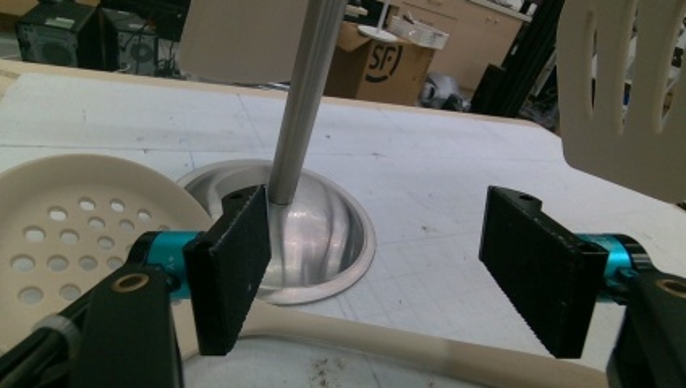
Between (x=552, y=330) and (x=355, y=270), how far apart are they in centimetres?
16.0

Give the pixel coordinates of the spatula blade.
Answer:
[623, 105]

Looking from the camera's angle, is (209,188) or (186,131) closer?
(209,188)

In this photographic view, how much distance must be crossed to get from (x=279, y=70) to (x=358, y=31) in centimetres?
165.1

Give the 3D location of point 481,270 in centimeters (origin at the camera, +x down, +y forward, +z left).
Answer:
(5.9, 26.9, -10.6)

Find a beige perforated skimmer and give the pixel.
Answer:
(65,227)

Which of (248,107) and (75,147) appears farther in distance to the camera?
(248,107)

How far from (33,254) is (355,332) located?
0.462ft

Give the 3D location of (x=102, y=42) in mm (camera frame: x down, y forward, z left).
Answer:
(-609, 1404, 969)

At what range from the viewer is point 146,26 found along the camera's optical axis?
4.680 feet

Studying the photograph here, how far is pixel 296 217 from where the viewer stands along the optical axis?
0.255 m

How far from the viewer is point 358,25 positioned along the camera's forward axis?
5.929ft

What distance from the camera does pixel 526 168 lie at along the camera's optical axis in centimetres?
47.8

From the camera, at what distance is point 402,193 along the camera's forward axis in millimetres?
331

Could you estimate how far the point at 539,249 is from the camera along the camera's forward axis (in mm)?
77

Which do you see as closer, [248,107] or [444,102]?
[248,107]

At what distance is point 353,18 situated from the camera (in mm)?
1889

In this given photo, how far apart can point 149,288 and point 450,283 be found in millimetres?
220

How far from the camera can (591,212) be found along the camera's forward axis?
1.375ft
